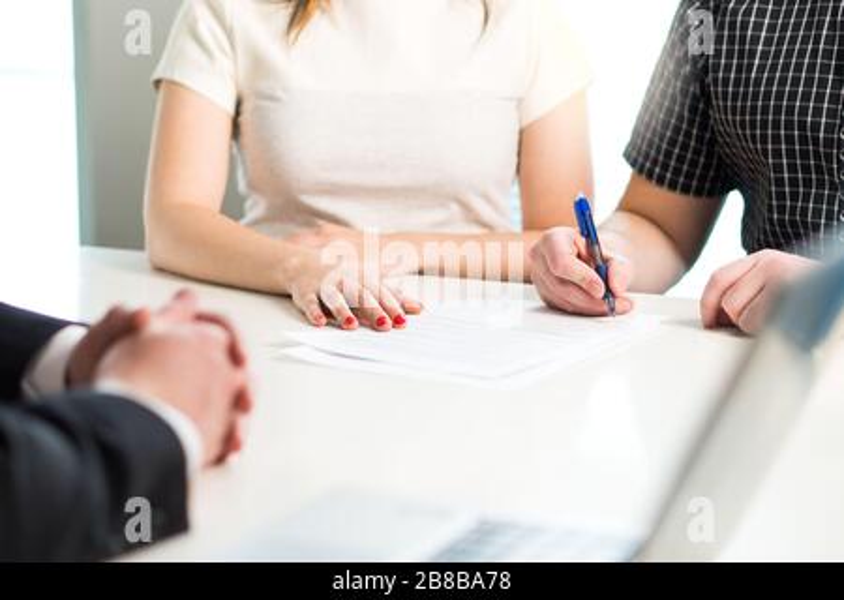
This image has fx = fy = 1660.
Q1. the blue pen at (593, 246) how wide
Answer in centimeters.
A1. 1.1 cm

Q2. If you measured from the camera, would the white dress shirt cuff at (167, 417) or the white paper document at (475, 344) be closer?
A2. the white dress shirt cuff

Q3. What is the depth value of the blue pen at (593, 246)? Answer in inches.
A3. 75.3 in

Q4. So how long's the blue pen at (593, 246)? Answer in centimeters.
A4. 14.2 cm

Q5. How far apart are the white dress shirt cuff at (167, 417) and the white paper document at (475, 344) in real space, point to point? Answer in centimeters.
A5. 54.6 cm

